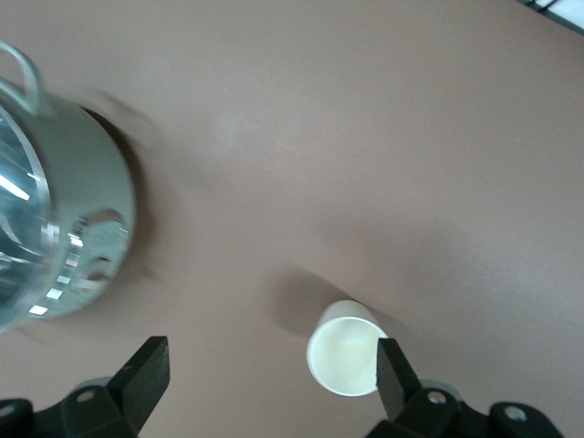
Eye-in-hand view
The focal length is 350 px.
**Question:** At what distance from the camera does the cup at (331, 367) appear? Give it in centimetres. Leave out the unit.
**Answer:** 34.9

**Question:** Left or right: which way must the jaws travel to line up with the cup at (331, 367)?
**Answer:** right

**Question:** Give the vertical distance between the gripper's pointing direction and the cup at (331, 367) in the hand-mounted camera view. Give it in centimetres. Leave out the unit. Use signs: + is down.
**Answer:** 9.6

